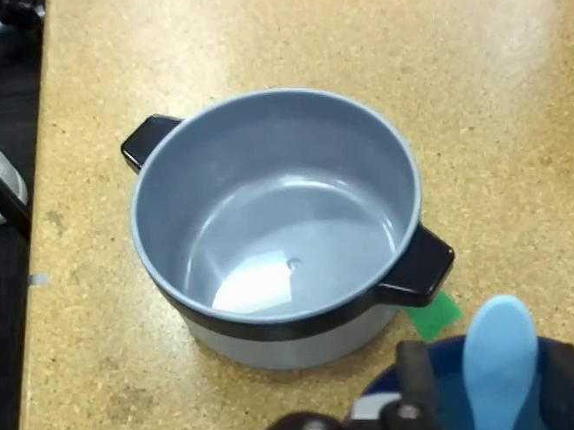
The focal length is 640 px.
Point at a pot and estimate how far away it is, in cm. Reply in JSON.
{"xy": [288, 250], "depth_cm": 32.4}
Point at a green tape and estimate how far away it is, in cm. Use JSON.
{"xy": [434, 324], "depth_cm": 30.4}
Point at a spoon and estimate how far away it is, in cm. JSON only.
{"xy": [501, 342], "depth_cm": 18.6}
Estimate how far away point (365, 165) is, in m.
0.32
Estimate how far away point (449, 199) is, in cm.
34.2
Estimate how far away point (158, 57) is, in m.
0.40
